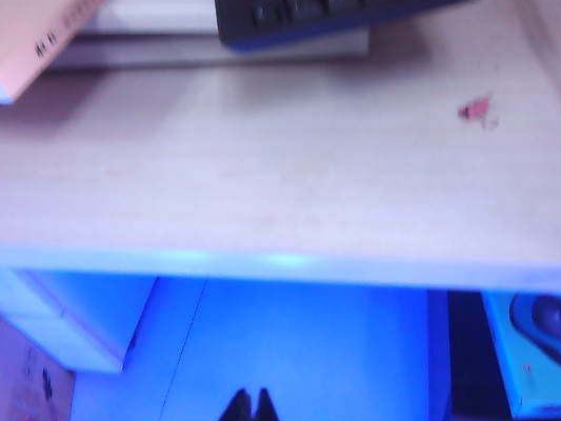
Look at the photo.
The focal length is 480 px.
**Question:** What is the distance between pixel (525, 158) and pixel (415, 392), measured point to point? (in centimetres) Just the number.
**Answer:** 73.4

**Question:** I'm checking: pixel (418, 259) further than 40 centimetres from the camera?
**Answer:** No.

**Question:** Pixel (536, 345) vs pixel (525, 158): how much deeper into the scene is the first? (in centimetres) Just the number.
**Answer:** 19.7

